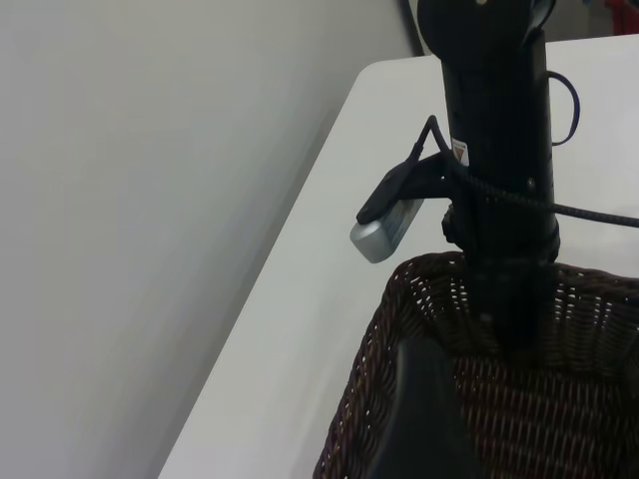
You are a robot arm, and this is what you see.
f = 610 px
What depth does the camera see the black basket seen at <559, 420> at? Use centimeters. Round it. 52 centimeters
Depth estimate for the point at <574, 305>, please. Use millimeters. 499 millimeters
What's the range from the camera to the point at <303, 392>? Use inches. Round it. 27 inches
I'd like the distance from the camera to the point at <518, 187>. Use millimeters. 400 millimeters
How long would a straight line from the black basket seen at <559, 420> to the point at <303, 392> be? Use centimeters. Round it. 27 centimeters
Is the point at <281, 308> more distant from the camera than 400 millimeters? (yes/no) yes
